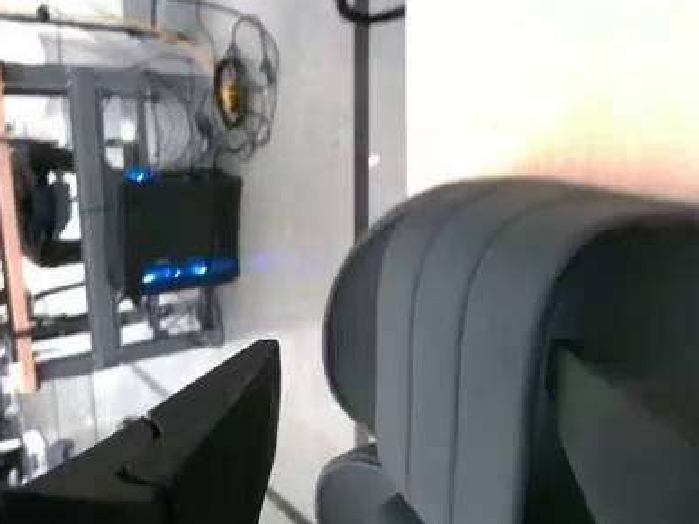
- additional distance the spot at (247, 62) beyond the spot at (399, 186) (feet): 1.9
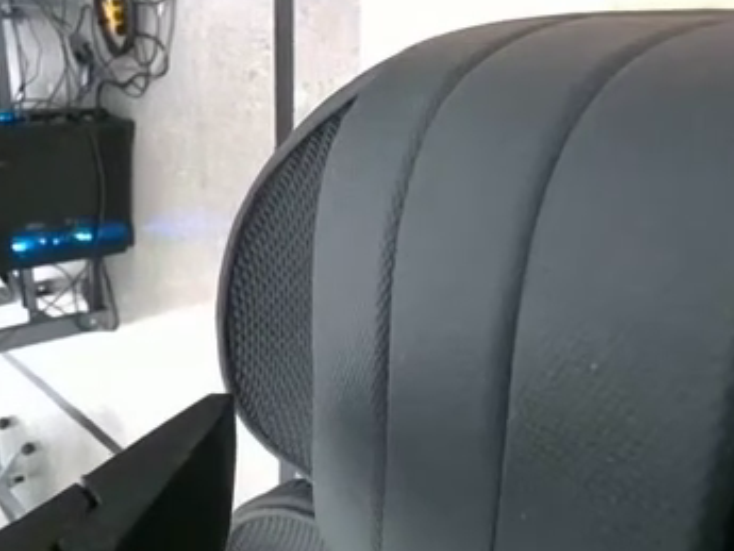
- additional distance the spot at (54, 479) beyond the spot at (115, 262) (feet): 2.9
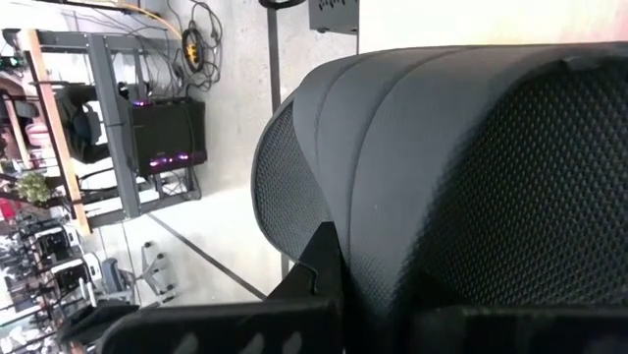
- additional distance the spot at (19, 243) beyond the spot at (428, 198) (feet): 12.6
